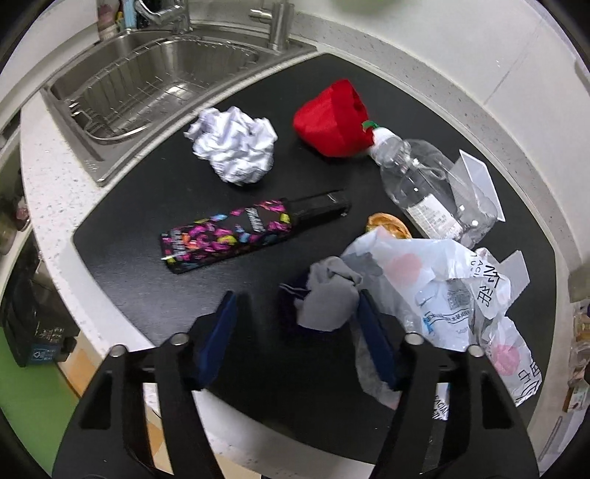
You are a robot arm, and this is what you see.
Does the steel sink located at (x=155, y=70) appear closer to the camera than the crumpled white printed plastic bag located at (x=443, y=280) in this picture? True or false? False
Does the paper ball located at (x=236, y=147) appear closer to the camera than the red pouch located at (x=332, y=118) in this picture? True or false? True
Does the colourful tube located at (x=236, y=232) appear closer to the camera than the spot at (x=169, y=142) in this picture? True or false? True
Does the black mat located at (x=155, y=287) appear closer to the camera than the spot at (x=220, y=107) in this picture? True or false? True
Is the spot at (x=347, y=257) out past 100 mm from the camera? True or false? True
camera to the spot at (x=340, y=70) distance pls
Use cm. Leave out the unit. 27.4
